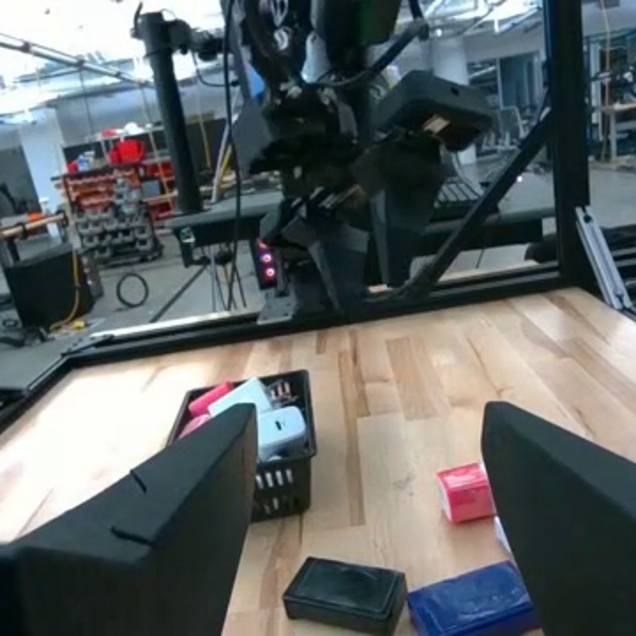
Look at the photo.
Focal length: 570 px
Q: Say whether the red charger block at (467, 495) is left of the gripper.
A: no
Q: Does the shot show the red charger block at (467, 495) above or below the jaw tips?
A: Below.
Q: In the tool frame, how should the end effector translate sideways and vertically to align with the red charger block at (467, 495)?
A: 3.2in to the right, 6.7in down.
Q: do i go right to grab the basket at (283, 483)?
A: no
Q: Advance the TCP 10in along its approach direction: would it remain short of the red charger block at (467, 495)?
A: no
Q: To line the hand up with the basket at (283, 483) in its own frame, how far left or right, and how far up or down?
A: 1.4in to the left, 7.1in down.
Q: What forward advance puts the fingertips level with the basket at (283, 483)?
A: Roughly 9.2in.
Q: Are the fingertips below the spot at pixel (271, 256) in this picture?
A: Yes.
